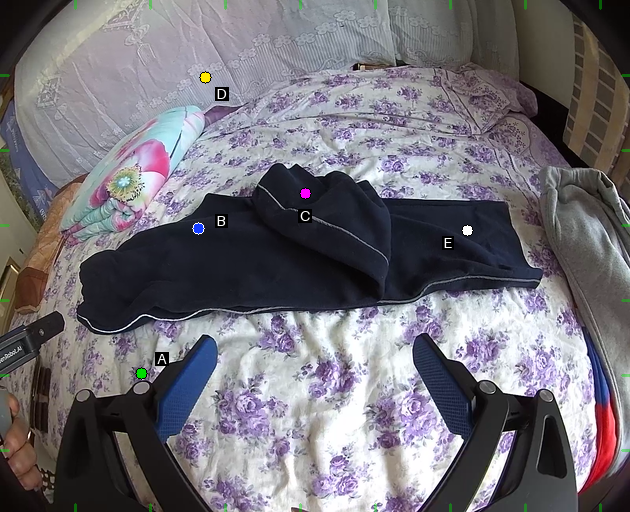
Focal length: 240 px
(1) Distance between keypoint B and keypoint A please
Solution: About 22.3 centimetres
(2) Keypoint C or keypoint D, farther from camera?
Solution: Keypoint D
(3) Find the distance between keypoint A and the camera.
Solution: About 22.9 centimetres
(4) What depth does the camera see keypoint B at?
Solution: About 32.6 centimetres
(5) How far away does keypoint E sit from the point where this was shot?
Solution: About 27.4 centimetres
